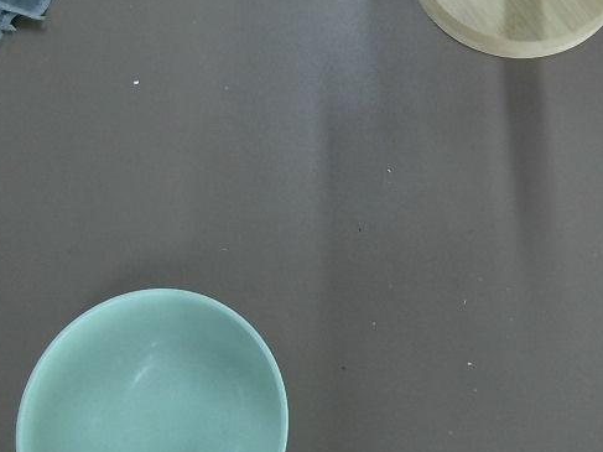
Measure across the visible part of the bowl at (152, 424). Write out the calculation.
Physical span ≈ 13.5 cm
Edge pixels: (17, 418), (287, 418)
Apparent span = 287 − 17 = 270 px
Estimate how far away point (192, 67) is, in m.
0.392
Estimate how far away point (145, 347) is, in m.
0.330
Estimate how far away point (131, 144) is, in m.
0.380
